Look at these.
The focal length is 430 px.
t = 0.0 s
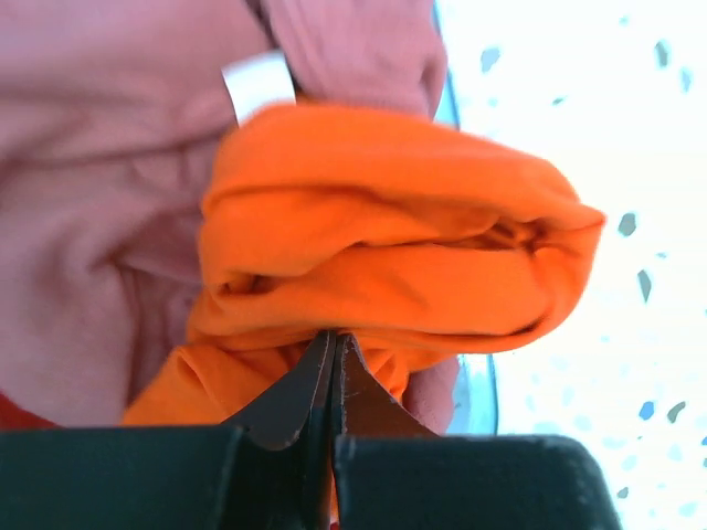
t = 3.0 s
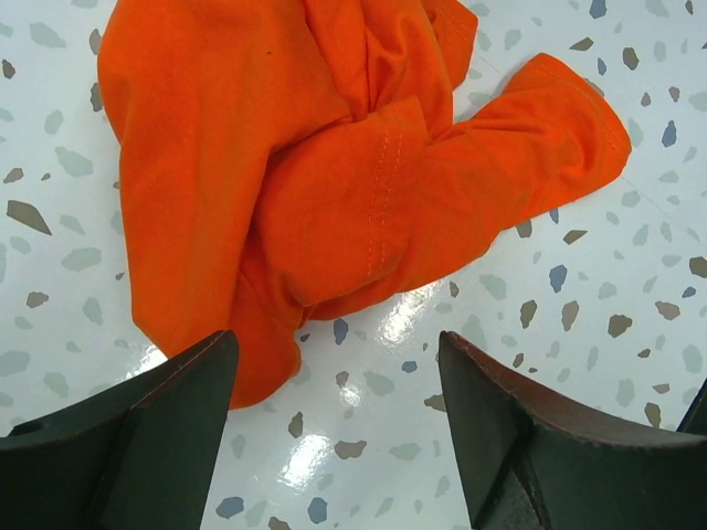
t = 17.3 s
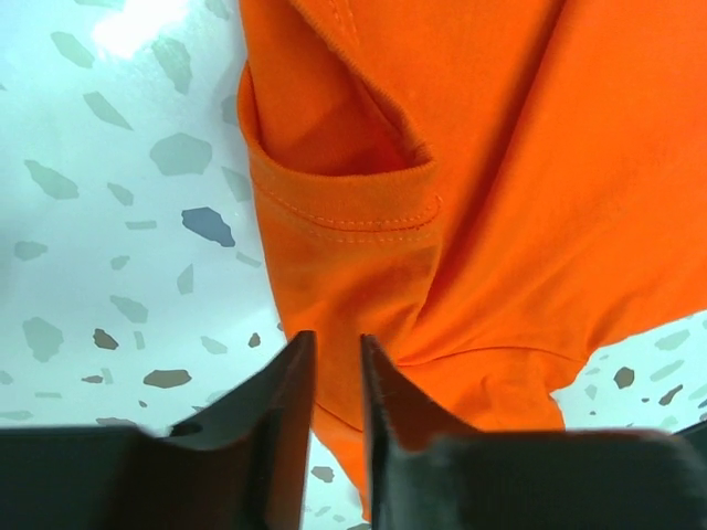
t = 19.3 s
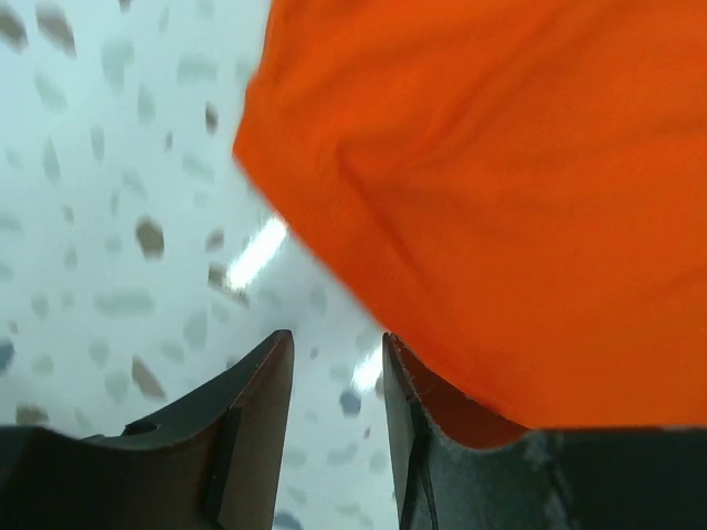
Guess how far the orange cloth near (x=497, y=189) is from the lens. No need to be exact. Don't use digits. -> twenty centimetres
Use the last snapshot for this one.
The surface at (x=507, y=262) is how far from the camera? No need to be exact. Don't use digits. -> twenty-one centimetres
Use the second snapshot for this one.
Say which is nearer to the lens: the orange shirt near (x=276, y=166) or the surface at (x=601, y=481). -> the surface at (x=601, y=481)
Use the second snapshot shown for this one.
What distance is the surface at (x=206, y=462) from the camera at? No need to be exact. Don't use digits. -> twelve centimetres
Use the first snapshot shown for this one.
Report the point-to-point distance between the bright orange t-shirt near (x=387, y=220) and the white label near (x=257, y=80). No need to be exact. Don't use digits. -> eight centimetres
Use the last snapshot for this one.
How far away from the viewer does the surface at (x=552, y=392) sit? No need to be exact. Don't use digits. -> twenty-three centimetres
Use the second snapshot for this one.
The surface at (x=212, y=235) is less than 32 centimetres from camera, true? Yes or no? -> yes
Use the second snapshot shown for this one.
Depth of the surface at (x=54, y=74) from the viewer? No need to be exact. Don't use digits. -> twenty-four centimetres
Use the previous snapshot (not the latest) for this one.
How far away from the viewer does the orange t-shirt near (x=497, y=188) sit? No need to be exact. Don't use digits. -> sixteen centimetres
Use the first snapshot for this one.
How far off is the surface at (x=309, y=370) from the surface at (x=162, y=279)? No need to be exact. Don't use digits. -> twelve centimetres
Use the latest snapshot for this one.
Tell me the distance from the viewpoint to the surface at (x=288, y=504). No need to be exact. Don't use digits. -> twenty-five centimetres
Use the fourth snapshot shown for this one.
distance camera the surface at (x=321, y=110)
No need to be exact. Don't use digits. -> twenty centimetres
